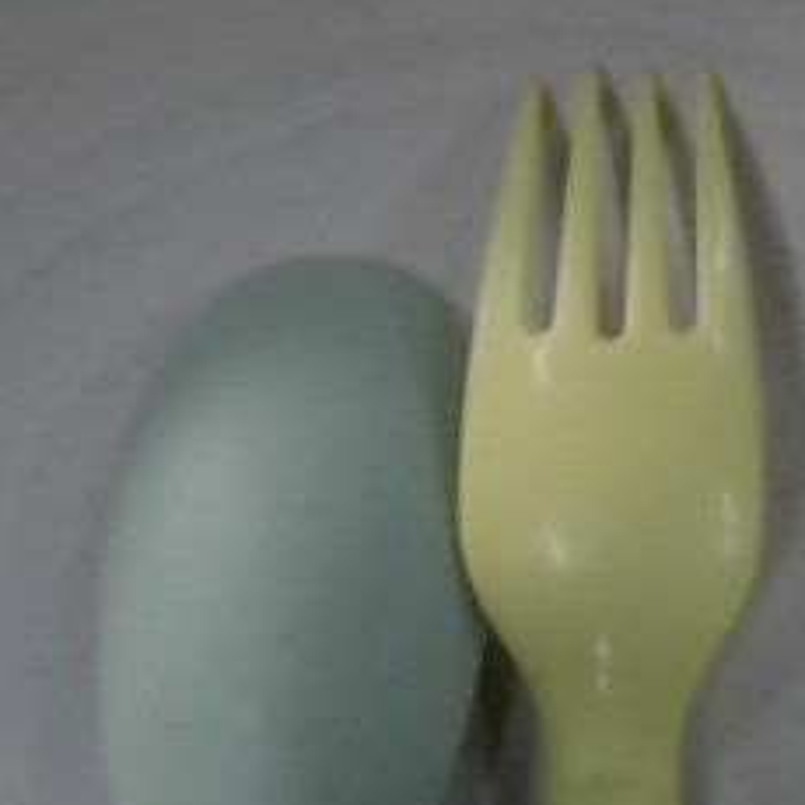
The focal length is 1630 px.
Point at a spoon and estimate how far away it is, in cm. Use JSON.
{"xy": [288, 631], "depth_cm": 13.8}
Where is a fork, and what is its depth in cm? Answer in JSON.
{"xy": [607, 453], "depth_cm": 13.7}
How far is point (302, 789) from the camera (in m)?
0.139
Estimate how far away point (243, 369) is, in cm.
14.3
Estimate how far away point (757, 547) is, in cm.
14.0
